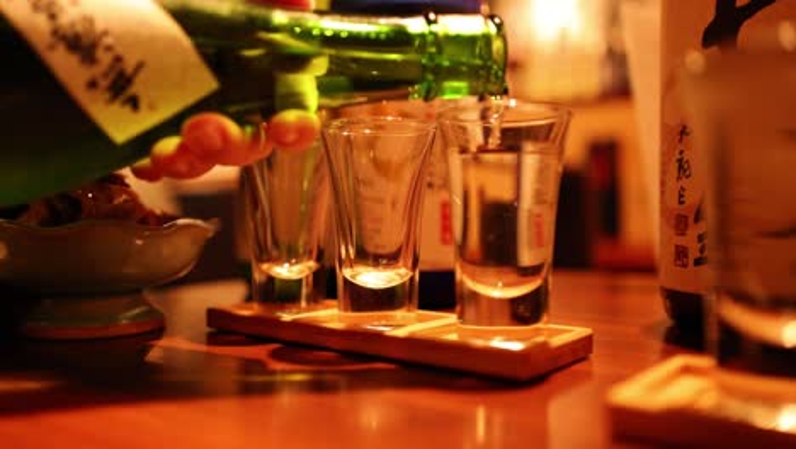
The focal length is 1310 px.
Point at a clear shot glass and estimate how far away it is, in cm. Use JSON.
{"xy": [378, 215], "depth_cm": 56.2}
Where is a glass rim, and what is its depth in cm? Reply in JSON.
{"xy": [511, 106], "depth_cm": 53.8}
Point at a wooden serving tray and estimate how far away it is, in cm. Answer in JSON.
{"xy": [419, 341], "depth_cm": 52.8}
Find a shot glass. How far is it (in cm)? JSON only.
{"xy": [504, 208], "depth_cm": 52.5}
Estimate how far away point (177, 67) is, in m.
0.519
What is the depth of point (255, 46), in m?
0.568
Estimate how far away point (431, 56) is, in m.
0.587
